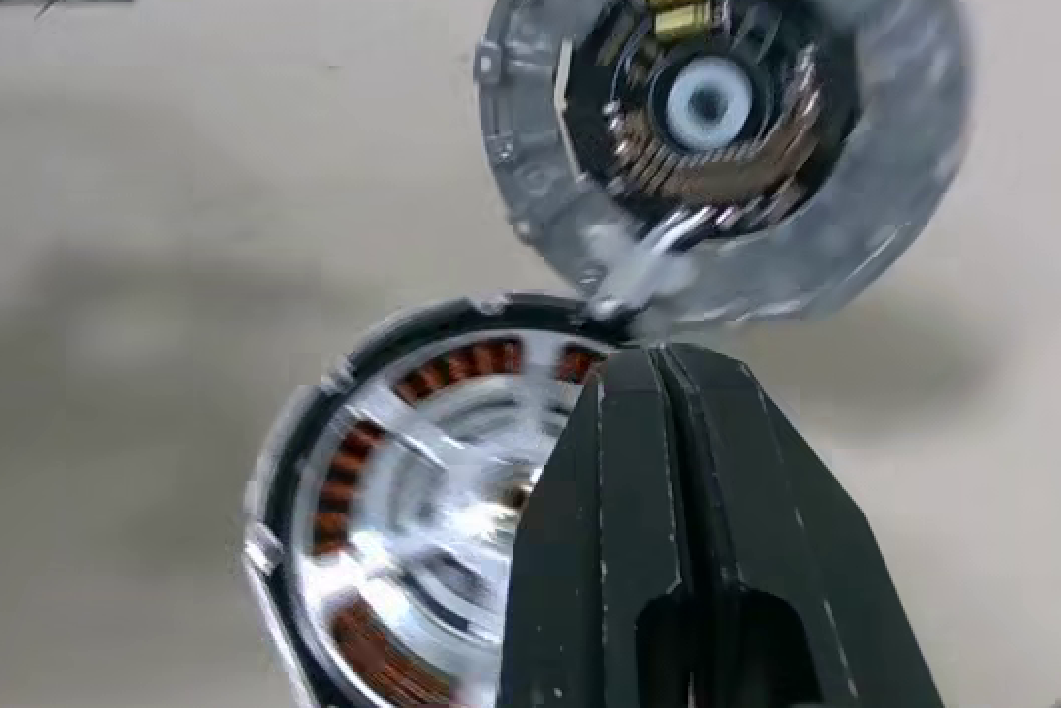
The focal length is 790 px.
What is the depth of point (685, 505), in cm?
7.3
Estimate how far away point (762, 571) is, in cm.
6.3
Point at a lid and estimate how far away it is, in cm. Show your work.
Position in the image: (726, 110)
Edges: (478, 94), (966, 63)
Span in the image = √((966 − 478)² + (94 − 63)²) = 489 px
Physical span ≈ 8.5 cm
Distance = focal length × physical span / span in the image = 790 × 8.5 / 489 = 13.7 cm
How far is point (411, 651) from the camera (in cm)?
12.0
